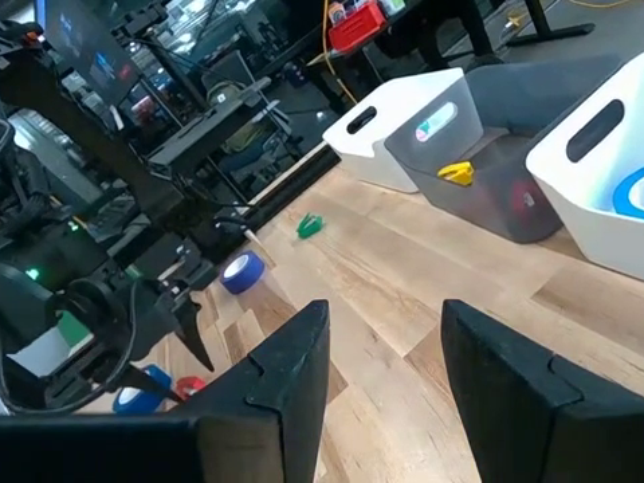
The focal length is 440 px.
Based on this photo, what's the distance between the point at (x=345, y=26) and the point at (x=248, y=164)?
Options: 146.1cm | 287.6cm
146.1cm
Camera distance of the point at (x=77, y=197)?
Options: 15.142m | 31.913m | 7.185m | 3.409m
3.409m
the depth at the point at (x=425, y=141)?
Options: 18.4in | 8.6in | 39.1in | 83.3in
18.4in
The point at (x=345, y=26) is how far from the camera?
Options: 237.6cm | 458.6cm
237.6cm
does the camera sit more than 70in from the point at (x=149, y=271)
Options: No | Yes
No
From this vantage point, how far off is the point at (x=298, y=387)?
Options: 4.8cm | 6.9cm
6.9cm
